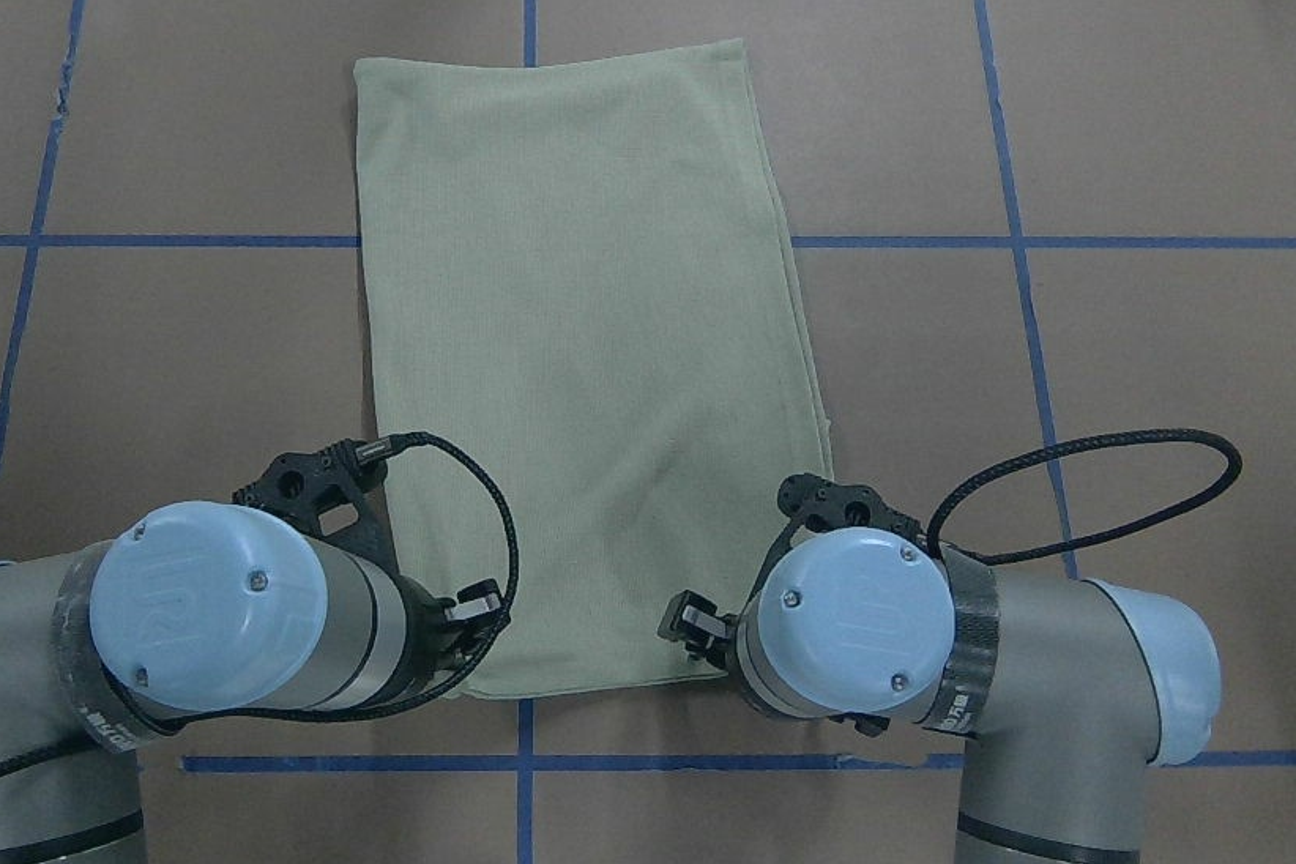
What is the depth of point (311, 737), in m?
0.763
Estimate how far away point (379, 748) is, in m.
0.761
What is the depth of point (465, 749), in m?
0.761
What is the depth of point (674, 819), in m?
0.745
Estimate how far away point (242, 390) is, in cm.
85.5
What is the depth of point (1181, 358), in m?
0.866
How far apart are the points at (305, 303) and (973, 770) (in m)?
0.596
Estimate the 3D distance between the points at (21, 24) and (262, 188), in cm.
28.2
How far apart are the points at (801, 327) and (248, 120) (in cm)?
49.3
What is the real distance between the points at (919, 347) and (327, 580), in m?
0.577
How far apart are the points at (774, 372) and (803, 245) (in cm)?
11.7
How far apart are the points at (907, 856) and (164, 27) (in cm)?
88.6
